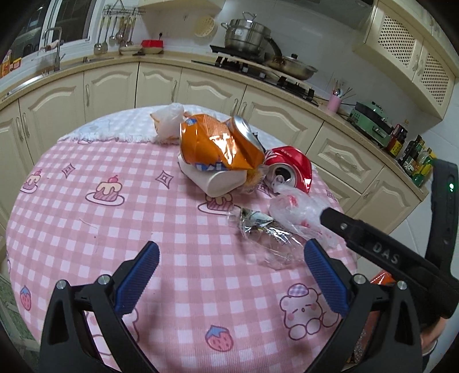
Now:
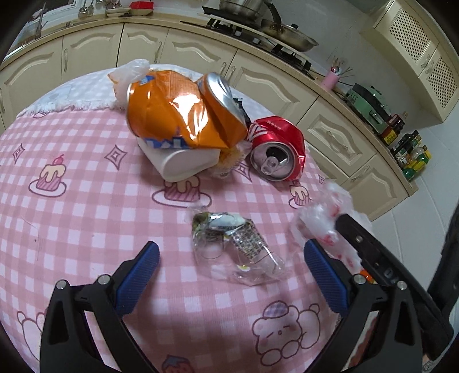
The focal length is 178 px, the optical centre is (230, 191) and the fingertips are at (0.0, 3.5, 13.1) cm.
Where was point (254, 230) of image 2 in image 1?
[278, 227]
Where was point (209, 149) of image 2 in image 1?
[240, 170]
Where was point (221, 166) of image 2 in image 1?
[248, 185]
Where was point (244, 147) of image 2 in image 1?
[263, 169]
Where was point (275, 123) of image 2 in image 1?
[284, 150]
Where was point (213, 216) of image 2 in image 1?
[253, 211]
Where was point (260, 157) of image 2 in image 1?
[274, 178]
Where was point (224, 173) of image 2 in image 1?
[250, 189]
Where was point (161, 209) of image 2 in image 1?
[206, 215]
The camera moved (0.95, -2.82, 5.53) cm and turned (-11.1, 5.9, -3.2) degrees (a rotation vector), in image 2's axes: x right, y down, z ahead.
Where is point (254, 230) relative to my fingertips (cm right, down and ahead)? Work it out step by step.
Match in image 1: (278, 227)
Lens distortion: small
With the camera's turn undone = (278, 227) rotated by (11.1, -5.9, 3.2) degrees = (257, 194)
Parallax in y = 194 - 230 = -36 px
Pixels from centre = 194 - 191 = 3 px
Depth = (focal length · move down - pixels from centre · move ahead) / parallax = (178 · (-2.82) - 3 · 5.53) / (-36) = (-501.96 - 16.59) / (-36) = -518.55 / (-36) = 14.4 cm
Right of the camera = (x - centre x) · depth / focal length = (254 - 230) · 14.4 / 178 = 1.9 cm
Down from the camera = (y - centre y) · depth / focal length = (230 - 191) · 14.4 / 178 = 3.2 cm
Offset = (right, down, depth) - fingertips = (1.9, 3.2, 14.4) - (0.0, 3.5, 13.1) = (1.9, -0.3, 1.3) cm
Would closing now pinch that exact spot? maybe
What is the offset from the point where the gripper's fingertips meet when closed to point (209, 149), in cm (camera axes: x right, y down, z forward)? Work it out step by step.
Match in image 1: (240, 170)
Lens distortion: small
With the camera's turn undone = (240, 170) rotated by (11.1, -5.9, 3.2) degrees = (224, 134)
Parallax in x = 224 - 209 = 15 px
Pixels from centre = 224 - 230 = -6 px
Depth = (focal length · move right - pixels from centre · move ahead) / parallax = (178 · 0.95 - (-6) · 5.53) / 15 = (169.1 - (-33.18)) / 15 = 202.28 / 15 = 13.5 cm
Right of the camera = (x - centre x) · depth / focal length = (209 - 230) · 13.5 / 178 = -1.6 cm
Down from the camera = (y - centre y) · depth / focal length = (149 - 191) · 13.5 / 178 = -3.2 cm
Offset = (right, down, depth) - fingertips = (-1.6, -3.2, 13.5) - (0.0, 3.5, 13.1) = (-1.6, -6.7, 0.4) cm
Would closing now pinch that exact spot? no
